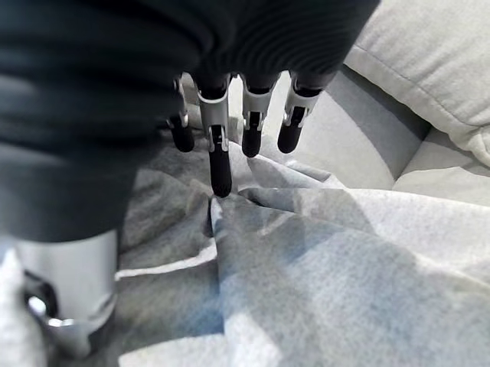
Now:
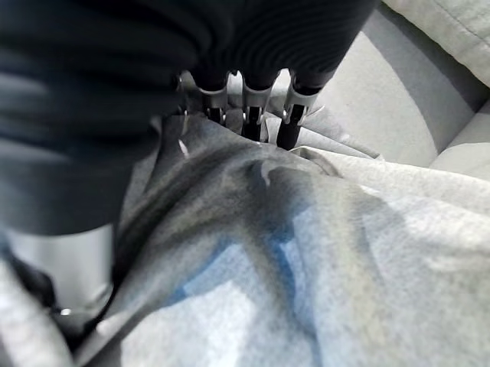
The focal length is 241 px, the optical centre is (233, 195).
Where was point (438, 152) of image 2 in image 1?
[394, 179]
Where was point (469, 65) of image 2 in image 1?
[408, 104]
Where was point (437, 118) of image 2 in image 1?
[389, 150]
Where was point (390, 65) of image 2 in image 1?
[341, 107]
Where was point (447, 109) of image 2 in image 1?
[396, 141]
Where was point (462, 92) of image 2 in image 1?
[407, 124]
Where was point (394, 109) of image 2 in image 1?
[350, 145]
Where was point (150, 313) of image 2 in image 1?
out of view
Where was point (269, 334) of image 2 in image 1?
out of view
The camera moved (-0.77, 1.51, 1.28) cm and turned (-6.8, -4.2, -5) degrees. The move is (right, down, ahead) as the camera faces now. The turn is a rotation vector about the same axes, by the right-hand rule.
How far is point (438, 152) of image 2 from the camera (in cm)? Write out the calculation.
Match in image 1: (394, 179)
Lens distortion: small
Corrected for the turn = (394, 179) rotated by (6.8, 4.2, 5) degrees = (425, 164)
Shift in x = 425 - 438 = -13 px
Pixels from centre = 425 - 233 = 192 px
Depth = (focal length * move right - pixels from centre * move ahead) / shift = (241 * (-0.77) - 192 * 1.28) / (-13) = (-185.57 - 245.76) / (-13) = -431.33 / (-13) = 33.2 cm
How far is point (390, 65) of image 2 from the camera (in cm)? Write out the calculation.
Match in image 1: (341, 107)
Lens distortion: small
Corrected for the turn = (341, 107) rotated by (6.8, 4.2, 5) degrees = (379, 80)
Shift in y = 80 - 65 = 15 px
Pixels from centre = 80 - 195 = -115 px
Depth = (focal length * move down - pixels from centre * move ahead) / shift = (241 * 1.51 - (-115) * 1.28) / 15 = (363.91 - (-147.2)) / 15 = 511.11 / 15 = 34.1 cm
